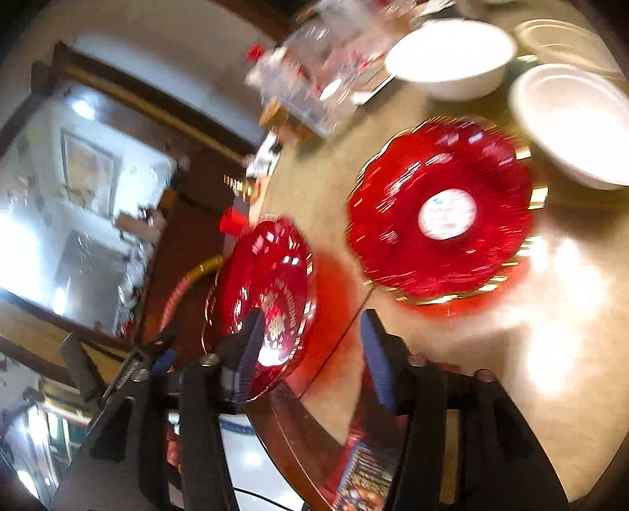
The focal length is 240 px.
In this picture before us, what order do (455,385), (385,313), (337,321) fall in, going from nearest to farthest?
(455,385), (385,313), (337,321)

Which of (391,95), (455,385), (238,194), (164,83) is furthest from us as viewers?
(164,83)

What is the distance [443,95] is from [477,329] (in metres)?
0.22

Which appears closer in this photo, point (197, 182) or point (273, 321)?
point (273, 321)

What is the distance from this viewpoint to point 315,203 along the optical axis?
33.6 cm

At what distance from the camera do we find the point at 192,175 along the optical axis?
1.19m

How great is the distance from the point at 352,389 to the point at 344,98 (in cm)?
36.4

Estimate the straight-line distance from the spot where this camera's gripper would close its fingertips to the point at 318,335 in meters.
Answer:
0.13

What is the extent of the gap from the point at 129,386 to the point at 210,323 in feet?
0.79

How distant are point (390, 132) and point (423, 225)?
0.583 feet

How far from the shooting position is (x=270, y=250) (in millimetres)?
265

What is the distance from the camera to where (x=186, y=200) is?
1.13 meters

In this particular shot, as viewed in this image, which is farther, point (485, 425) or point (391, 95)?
point (391, 95)

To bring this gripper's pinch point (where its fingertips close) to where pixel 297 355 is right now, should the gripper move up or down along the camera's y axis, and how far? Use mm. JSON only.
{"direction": "down", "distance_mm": 36}

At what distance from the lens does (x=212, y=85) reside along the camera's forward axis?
50.54 inches

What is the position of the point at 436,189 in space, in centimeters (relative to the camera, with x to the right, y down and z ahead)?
(10.1, -5.4, 17.2)

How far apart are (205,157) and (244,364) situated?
1.50 meters

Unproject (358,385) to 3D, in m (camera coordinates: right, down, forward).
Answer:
(0.042, 0.115, 0.192)

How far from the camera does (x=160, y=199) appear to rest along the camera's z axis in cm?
106.3

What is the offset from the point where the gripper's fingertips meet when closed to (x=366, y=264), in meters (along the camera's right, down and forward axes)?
(0.039, -0.031, 0.044)

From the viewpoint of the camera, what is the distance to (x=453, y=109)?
19.2 cm

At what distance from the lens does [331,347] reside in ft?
0.75

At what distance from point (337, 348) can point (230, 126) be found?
1913 millimetres

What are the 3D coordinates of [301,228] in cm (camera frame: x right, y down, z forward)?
(-1.4, -3.9, 33.6)

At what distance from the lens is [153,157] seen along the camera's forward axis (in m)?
1.25

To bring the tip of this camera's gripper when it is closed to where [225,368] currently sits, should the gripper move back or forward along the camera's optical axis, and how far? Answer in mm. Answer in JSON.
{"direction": "back", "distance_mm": 53}
